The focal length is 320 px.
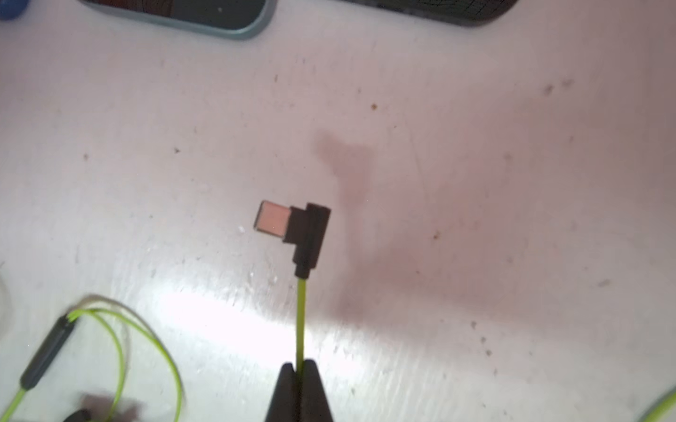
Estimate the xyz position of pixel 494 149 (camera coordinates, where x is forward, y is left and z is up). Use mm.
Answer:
(112, -51, 19)

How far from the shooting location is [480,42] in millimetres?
105

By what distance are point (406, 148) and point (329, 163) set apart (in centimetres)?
2.7

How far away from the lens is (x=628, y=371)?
0.126 meters

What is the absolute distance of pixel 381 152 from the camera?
11.1 cm

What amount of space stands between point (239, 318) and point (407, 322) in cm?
6.4

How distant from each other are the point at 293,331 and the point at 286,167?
2.32 inches

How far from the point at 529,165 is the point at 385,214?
0.049m

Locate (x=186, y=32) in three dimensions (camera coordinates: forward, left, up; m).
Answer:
(0.103, 0.053, 0.058)

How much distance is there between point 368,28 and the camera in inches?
4.09

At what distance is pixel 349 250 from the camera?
0.117 meters

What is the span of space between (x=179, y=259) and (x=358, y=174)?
0.245 ft

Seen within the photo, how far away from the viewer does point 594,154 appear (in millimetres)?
112

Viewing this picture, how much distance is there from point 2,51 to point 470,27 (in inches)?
6.55

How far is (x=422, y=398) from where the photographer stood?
0.418ft

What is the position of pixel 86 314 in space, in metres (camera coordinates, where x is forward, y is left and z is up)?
(0.120, 0.104, -0.040)

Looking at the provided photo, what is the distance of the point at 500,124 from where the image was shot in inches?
4.34

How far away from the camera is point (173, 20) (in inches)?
3.83
